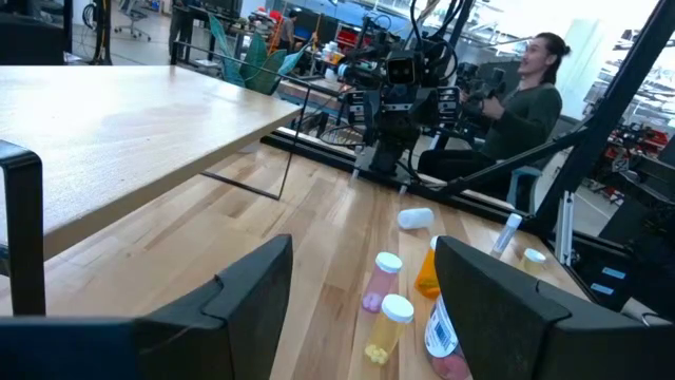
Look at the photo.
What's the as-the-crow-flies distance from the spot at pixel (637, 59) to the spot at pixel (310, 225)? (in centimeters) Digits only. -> 64.4
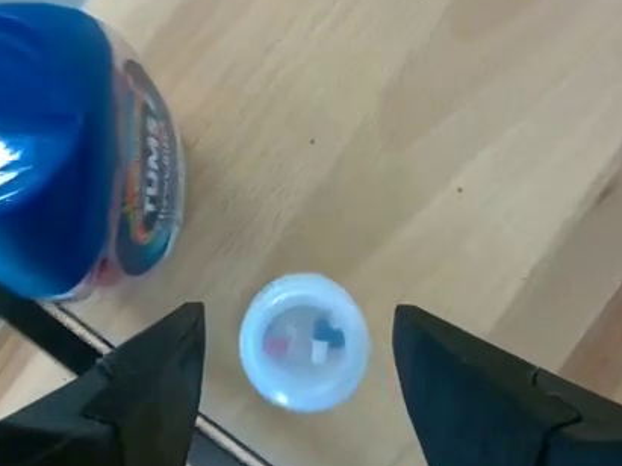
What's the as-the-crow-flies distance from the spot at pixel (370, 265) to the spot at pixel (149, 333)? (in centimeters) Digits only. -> 10.9
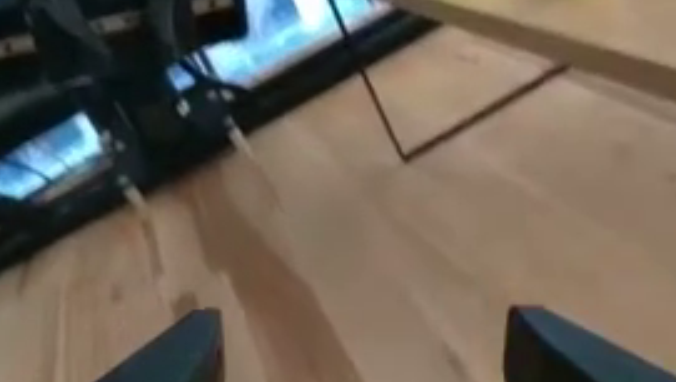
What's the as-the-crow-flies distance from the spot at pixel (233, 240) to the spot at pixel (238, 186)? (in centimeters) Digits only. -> 9.3
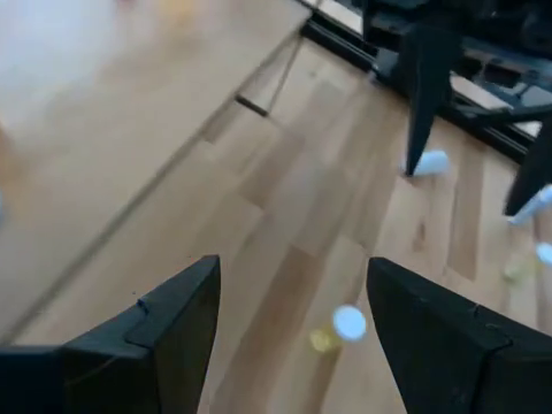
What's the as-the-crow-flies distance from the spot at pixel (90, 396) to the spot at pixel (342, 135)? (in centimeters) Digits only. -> 52.6
